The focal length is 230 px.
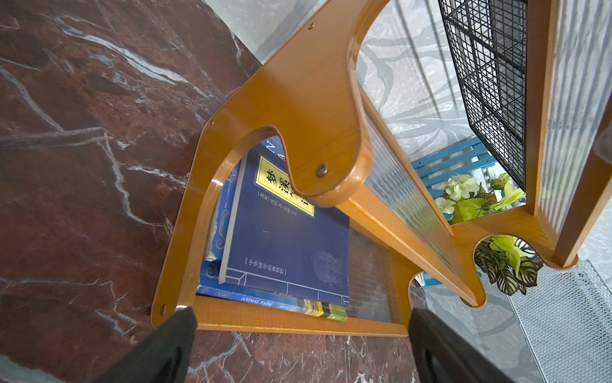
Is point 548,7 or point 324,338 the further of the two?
point 324,338

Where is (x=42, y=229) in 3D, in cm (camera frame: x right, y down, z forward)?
(-15.7, 2.1, 13.0)

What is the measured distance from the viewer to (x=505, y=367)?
24.47 inches

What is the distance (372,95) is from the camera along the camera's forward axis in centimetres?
51.0

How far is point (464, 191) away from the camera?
18.96 inches

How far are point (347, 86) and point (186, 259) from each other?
144mm

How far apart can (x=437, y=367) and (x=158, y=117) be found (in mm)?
262

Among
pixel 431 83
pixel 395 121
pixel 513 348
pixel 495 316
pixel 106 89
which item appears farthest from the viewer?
pixel 495 316

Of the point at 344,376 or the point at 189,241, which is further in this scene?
the point at 344,376

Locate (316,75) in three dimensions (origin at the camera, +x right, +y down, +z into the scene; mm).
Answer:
(6, -65, 135)

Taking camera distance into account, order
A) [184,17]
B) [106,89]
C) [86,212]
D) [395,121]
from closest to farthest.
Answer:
1. [86,212]
2. [106,89]
3. [184,17]
4. [395,121]

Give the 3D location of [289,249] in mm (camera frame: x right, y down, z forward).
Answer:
(-17, 54, 225)

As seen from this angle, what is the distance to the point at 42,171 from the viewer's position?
13.8 centimetres

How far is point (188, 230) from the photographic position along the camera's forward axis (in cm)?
16.6

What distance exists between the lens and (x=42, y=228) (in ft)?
0.43

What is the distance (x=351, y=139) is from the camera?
3.88 inches

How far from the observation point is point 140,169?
0.608 feet

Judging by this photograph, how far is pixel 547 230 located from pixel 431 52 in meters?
0.34

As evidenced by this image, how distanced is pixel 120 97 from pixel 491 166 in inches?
26.98

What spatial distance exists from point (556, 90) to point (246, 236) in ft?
0.94

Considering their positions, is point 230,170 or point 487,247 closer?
point 230,170

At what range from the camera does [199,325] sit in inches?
6.10

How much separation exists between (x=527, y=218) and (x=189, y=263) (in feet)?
1.62
